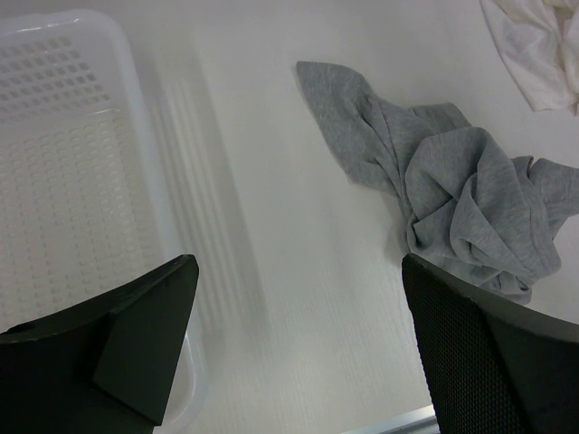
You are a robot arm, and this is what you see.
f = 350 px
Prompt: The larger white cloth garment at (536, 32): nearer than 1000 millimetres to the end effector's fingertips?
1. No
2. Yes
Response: 2

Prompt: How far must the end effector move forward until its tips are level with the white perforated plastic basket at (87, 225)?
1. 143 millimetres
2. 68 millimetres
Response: 1

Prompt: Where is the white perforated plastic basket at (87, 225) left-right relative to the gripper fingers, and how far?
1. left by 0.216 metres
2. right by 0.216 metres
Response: 1

